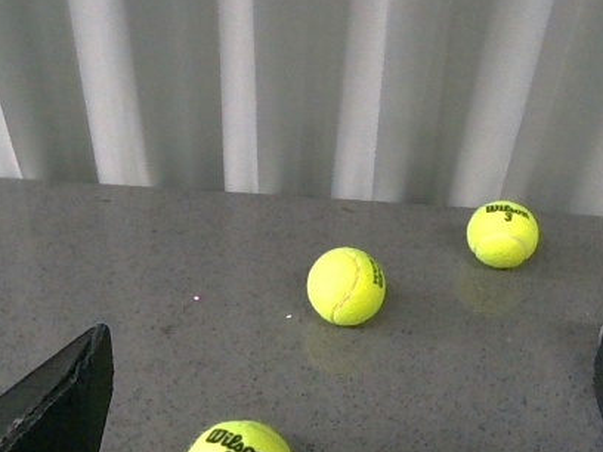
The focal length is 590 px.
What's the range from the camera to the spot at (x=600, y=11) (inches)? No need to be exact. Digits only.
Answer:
23
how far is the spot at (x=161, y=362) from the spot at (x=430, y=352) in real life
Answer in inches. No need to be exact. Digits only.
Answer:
9
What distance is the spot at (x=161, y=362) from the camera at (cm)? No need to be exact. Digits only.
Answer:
46
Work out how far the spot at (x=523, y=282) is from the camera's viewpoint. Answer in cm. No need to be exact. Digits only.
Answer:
58
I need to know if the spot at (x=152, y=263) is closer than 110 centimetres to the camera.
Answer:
Yes.
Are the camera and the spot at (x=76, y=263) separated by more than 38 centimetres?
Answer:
Yes.
